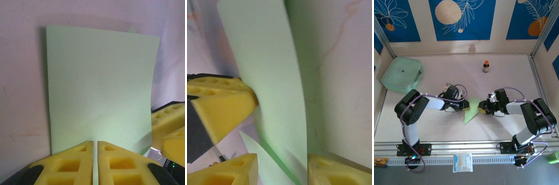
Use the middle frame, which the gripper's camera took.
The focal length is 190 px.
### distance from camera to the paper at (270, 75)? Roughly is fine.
0.11 m

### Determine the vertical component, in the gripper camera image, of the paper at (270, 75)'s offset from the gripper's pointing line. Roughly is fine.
up: 0.03 m

